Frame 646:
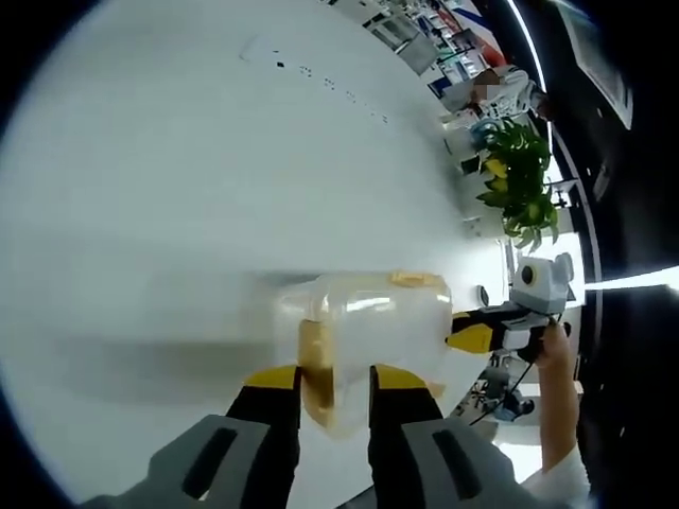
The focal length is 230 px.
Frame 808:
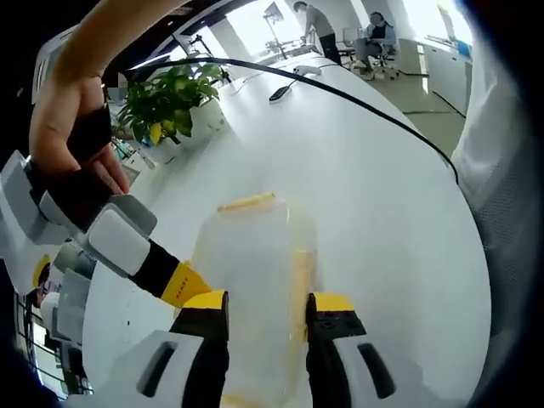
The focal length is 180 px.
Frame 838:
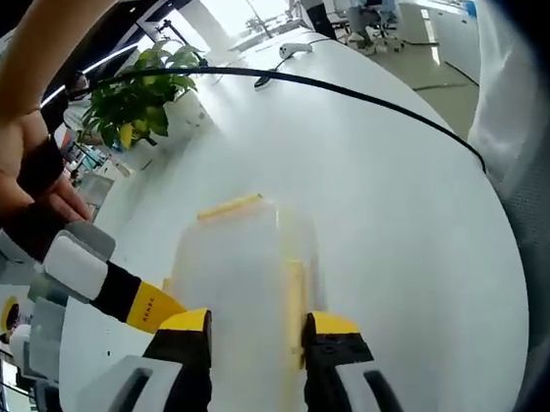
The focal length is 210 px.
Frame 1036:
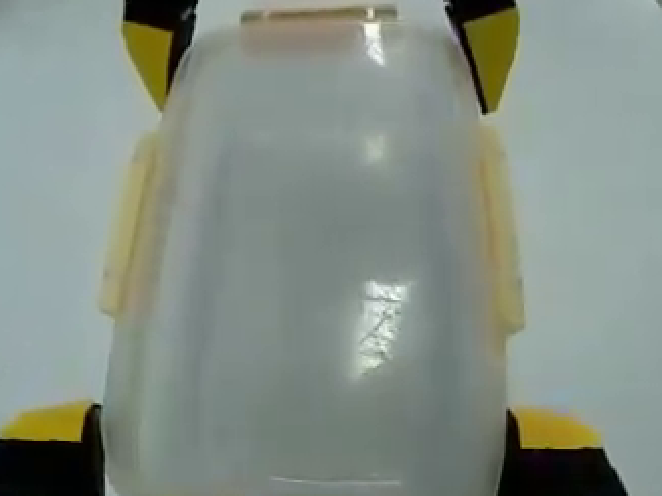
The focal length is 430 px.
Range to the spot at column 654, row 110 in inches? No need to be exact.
8 inches
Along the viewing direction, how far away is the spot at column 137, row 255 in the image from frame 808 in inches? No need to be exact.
3 inches
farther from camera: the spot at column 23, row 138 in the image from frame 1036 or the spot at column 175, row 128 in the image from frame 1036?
the spot at column 23, row 138 in the image from frame 1036
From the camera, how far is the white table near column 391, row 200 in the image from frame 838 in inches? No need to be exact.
7 inches
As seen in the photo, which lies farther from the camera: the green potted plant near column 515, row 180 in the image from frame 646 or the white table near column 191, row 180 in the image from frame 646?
the green potted plant
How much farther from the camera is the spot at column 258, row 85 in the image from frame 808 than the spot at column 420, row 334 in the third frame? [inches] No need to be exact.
27 inches
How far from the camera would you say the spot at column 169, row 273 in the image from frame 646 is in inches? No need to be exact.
5 inches
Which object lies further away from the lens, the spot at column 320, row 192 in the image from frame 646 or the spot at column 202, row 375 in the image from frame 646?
the spot at column 320, row 192 in the image from frame 646
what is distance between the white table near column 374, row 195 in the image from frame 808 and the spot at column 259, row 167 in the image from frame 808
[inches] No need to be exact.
8 inches
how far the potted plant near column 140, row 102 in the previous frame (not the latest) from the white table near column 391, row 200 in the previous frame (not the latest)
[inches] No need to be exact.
21 inches
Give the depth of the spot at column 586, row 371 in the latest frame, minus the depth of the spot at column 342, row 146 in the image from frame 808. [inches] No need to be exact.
-4 inches
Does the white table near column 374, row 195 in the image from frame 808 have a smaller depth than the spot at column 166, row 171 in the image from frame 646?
no
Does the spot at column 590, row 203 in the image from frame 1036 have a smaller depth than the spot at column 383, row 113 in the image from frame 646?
yes
